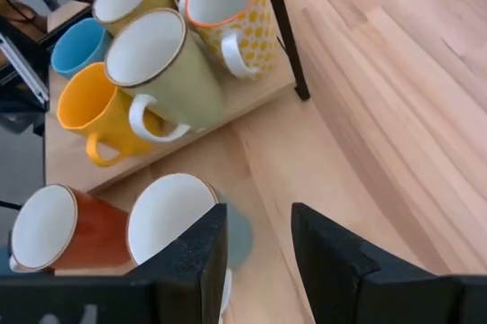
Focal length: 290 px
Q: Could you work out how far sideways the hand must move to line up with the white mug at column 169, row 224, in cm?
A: 7 to the left
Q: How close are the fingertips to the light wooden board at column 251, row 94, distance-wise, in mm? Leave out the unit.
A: 277
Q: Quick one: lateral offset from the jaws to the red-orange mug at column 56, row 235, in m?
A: 0.19 to the left
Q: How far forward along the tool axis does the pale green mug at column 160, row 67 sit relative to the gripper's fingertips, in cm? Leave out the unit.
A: 19
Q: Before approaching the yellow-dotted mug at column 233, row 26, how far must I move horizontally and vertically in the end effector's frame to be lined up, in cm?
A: 1 to the left / 8 up
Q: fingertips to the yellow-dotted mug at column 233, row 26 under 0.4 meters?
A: Yes
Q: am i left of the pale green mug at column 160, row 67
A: No
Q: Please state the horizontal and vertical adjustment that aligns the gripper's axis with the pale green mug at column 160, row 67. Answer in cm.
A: 8 to the left / 4 up
